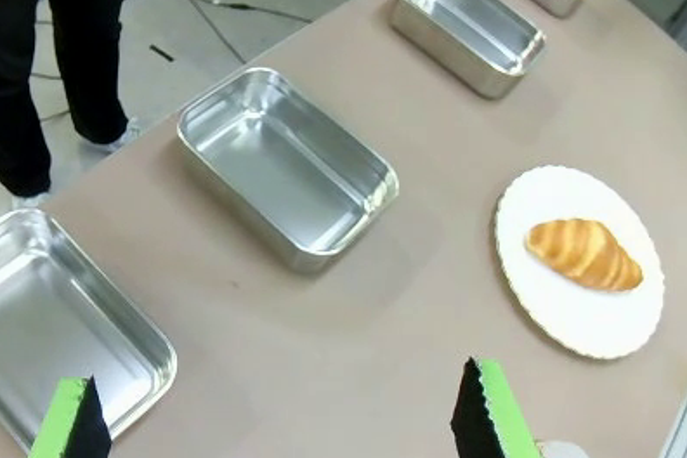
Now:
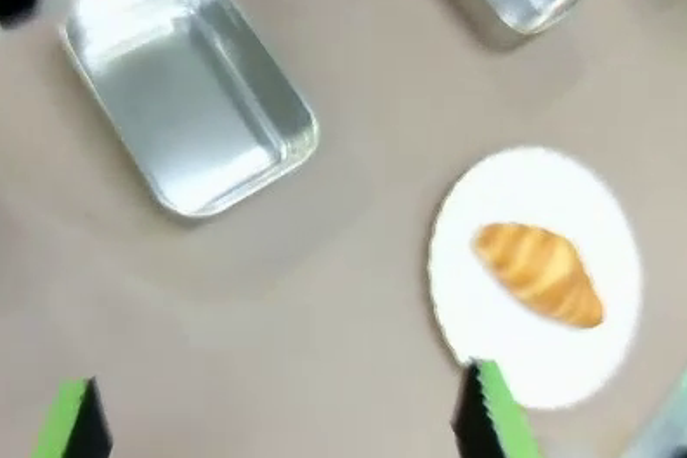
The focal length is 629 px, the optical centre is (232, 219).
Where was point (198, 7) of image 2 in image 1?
[267, 108]
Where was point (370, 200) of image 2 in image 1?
[440, 229]
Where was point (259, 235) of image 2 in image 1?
[367, 272]
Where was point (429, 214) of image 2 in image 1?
[488, 229]
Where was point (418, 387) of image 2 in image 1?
[523, 363]
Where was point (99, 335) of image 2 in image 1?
[265, 378]
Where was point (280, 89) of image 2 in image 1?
[356, 153]
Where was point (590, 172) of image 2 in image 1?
[591, 173]
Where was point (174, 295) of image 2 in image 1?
[316, 333]
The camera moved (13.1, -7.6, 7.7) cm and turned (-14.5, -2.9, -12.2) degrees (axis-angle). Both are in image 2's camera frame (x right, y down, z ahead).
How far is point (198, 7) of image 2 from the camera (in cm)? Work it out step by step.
Match in image 1: (267, 108)
Lens distortion: too large to triangulate
Depth ≈ 48.5 cm
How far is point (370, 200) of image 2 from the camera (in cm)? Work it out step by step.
Match in image 1: (440, 229)
Lens distortion: too large to triangulate
Depth ≈ 49.2 cm
